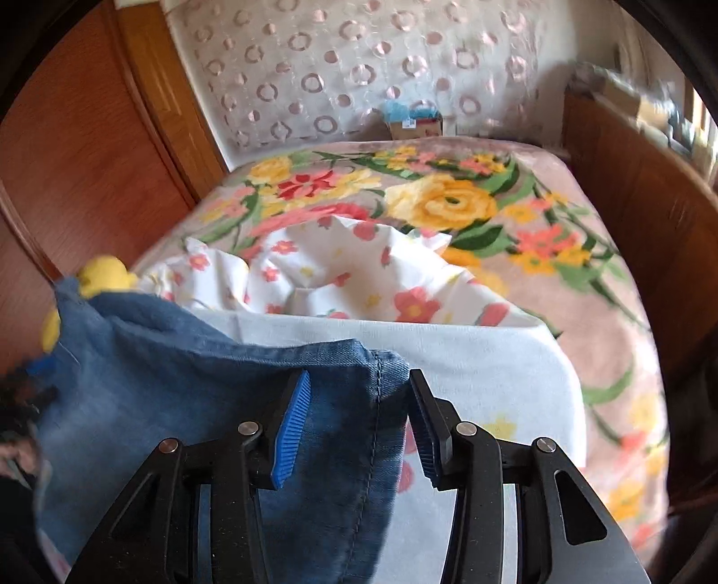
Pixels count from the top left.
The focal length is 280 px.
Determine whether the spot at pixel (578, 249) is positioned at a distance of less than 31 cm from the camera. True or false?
False
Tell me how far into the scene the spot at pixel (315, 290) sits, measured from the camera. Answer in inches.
18.1 in
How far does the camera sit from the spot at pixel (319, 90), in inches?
51.2 in
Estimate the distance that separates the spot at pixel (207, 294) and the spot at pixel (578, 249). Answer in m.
0.834 m
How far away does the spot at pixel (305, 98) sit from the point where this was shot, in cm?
135.0 cm
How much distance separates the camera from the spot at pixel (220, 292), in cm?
51.3 cm
